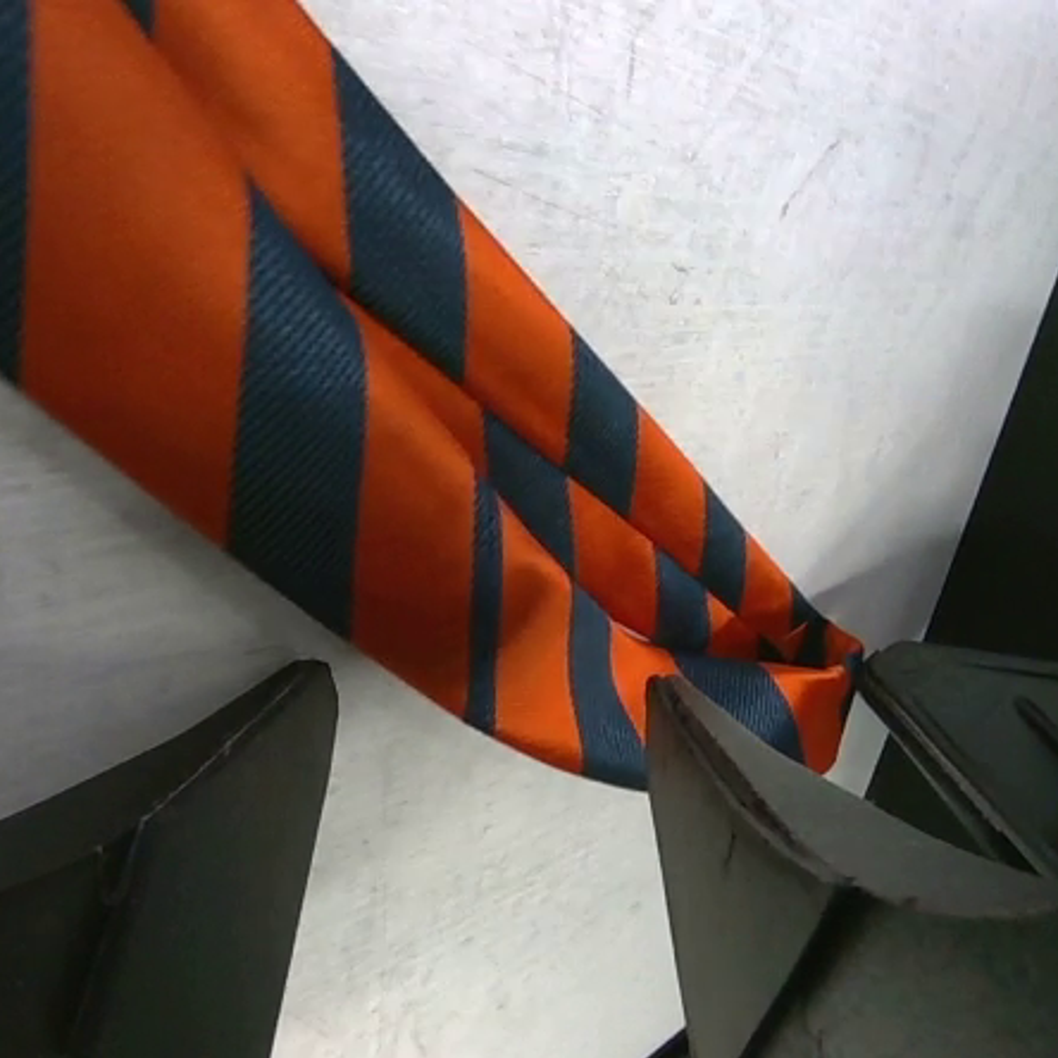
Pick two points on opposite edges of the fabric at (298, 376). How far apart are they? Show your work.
True size: about 5.6 cm
Opposite edges: (183, 517), (450, 194)
Size in pixels = sqrt((450 - 183)^2 + (517 - 194)^2) = 419 px
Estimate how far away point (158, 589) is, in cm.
12.7
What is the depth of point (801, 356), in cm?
22.0
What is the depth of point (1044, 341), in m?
0.322
